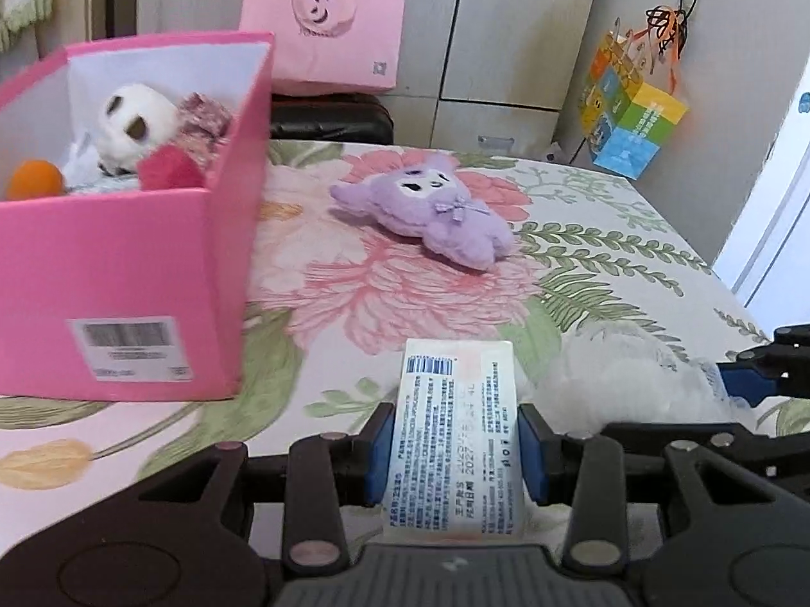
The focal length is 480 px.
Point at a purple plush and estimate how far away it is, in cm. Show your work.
Location: (430, 208)
Edge pixels: (376, 174), (513, 239)
Size in pixels = √((513 - 376)² + (239 - 174)²) = 152 px
Actual size ≈ 10.5 cm
Distance = focal length · actual size / size in pixels = 480 · 10.5 / 152 = 33.2 cm
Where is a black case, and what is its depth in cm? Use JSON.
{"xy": [331, 119], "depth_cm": 82.3}
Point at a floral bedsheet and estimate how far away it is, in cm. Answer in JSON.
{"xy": [607, 241], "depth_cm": 38.9}
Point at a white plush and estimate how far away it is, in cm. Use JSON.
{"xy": [128, 121], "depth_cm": 27.9}
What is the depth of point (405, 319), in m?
0.271
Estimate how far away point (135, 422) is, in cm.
18.1
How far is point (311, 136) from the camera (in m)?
0.813
